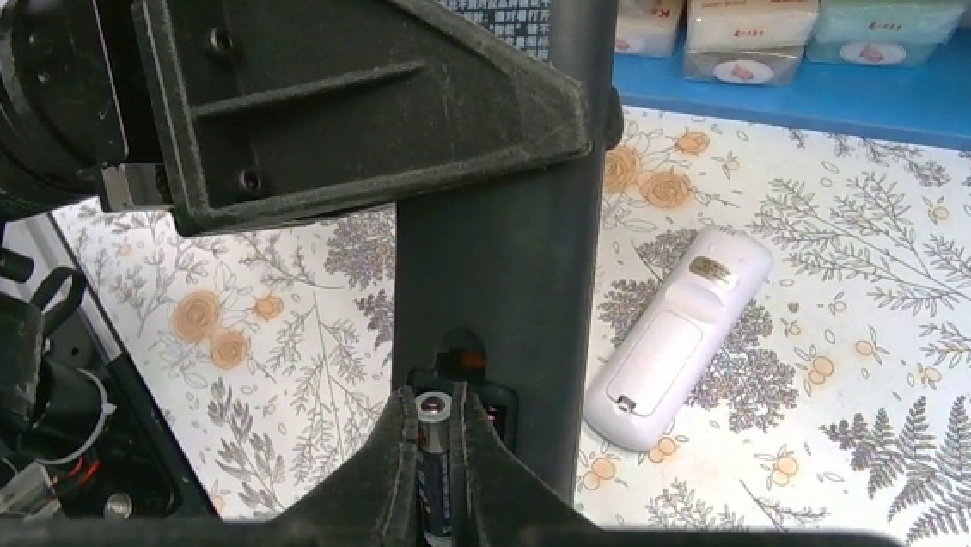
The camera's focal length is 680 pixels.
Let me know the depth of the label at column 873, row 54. 40.2 centimeters
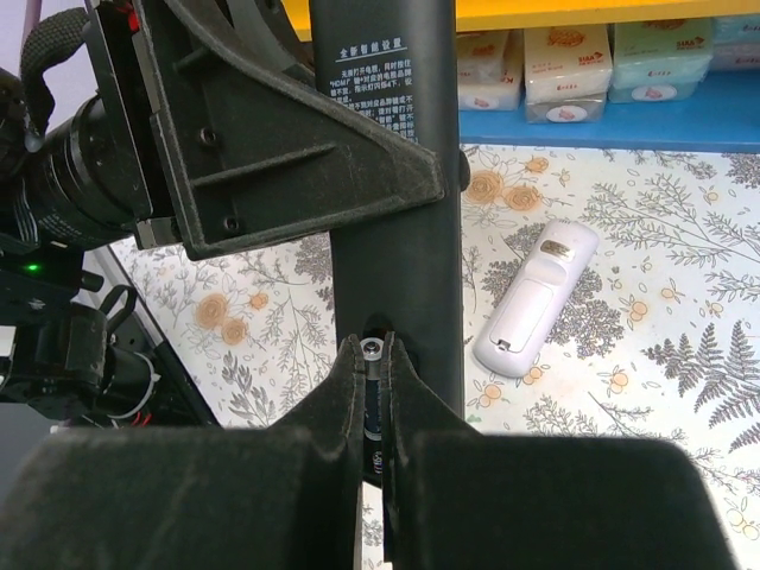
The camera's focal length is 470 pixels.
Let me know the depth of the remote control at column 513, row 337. 36.0 centimeters
